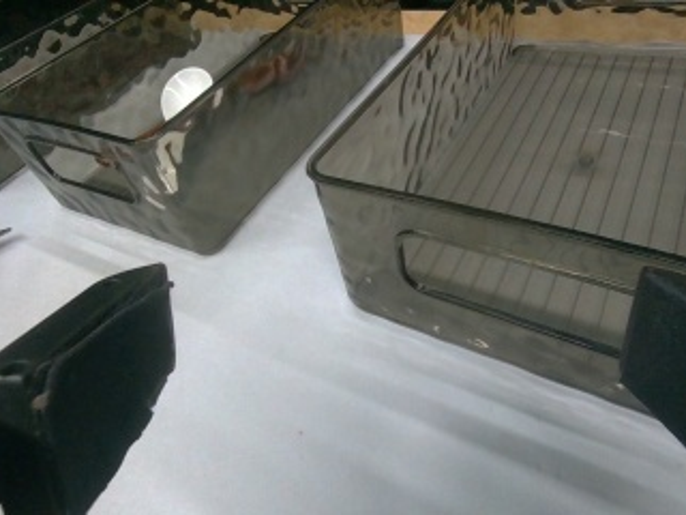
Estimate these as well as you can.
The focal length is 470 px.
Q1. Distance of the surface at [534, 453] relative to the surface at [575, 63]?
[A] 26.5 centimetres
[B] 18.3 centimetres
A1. A

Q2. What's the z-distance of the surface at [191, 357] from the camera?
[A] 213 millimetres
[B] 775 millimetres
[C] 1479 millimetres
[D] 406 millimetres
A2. A

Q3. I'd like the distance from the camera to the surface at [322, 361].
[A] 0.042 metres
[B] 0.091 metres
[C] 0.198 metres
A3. C

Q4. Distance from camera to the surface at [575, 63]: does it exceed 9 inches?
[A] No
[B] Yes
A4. B

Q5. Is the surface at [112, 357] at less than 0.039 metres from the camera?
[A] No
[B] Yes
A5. A

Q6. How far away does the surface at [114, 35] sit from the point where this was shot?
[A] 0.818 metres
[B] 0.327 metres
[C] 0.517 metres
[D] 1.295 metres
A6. B

